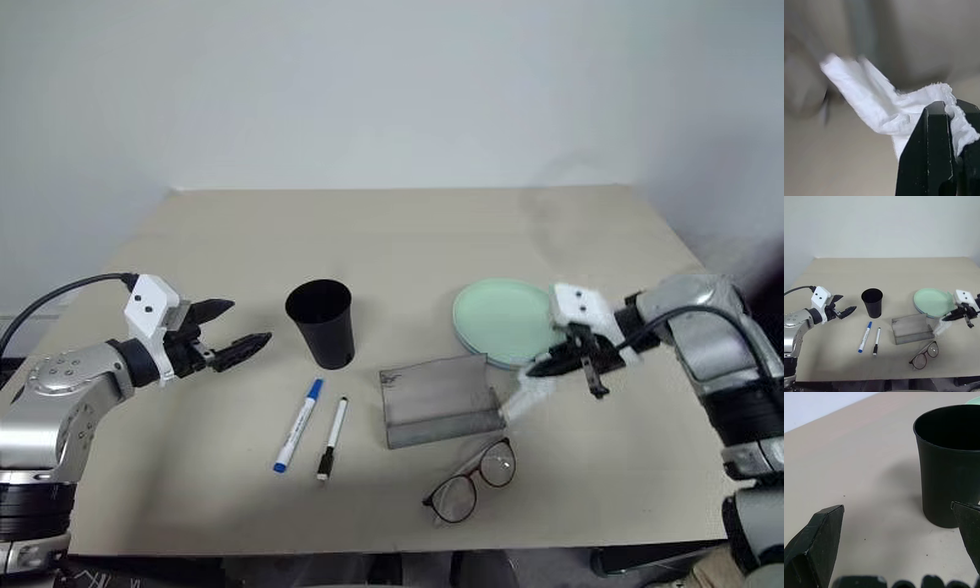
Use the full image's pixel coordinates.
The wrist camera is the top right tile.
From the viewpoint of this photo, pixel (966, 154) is 0.065m away.
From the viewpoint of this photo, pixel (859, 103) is 0.103m away.
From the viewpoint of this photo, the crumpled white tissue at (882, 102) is 0.104m away.
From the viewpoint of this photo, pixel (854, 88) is 0.104m away.
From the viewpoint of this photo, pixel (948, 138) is 0.067m away.
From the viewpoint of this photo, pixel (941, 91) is 0.100m away.
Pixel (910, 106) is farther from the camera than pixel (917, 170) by 0.041m.
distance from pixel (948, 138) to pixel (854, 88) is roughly 0.049m
